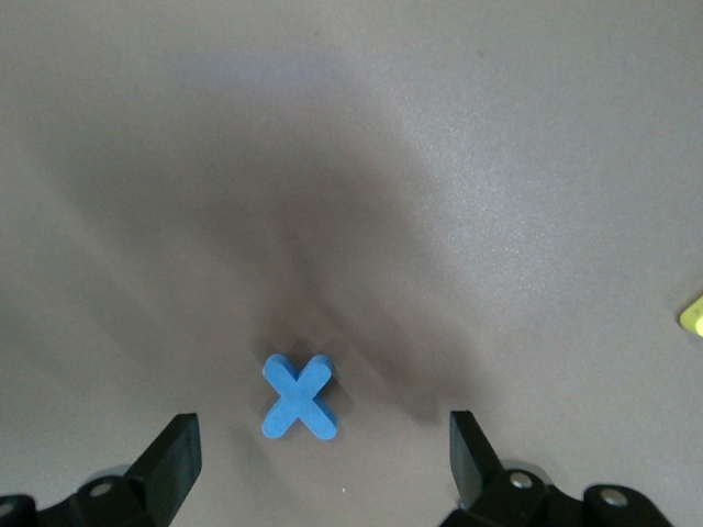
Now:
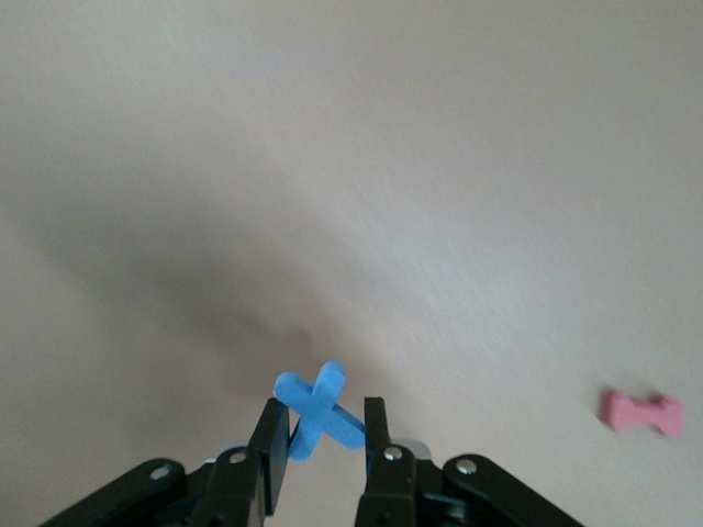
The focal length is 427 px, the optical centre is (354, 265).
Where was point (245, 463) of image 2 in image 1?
on the gripper
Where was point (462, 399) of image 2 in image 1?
[537, 20]
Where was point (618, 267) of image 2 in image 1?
out of view
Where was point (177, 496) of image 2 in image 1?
on the gripper
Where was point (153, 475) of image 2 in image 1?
on the gripper
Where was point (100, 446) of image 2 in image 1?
[59, 36]
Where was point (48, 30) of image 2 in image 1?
out of view
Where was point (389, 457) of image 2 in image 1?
on the gripper
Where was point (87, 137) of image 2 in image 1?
out of view
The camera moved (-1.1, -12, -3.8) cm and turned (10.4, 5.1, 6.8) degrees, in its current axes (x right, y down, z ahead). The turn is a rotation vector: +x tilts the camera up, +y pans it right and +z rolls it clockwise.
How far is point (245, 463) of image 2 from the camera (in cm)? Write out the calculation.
Match in image 1: it moves with the camera, so can't triangulate
Depth ≈ 11.4 cm
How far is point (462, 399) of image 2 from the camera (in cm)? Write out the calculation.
Match in image 1: (537, 20)
Lens distortion: small
With the camera's turn undone = (537, 20) rotated by (-10.4, -5.1, -6.8) degrees = (458, 104)
Parallax in y = 104 - 399 = -295 px
Pixels from centre = 104 - 265 = -161 px
Depth = (focal length · move down - pixels from centre · move ahead) / parallax = (427 · (-12) - (-161) · (-3.8)) / (-295) = (-5124 - 611.8) / (-295) = -5735.8 / (-295) = 19.4 cm
